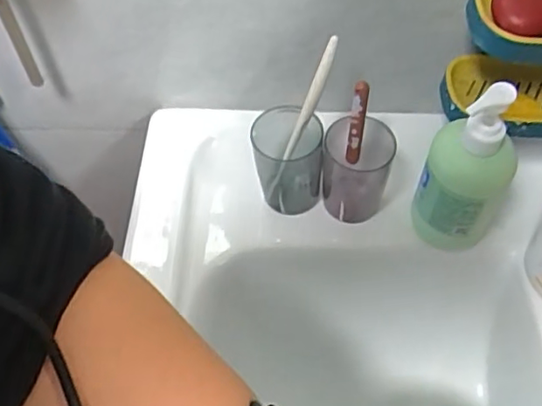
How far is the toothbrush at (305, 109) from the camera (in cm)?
53.0
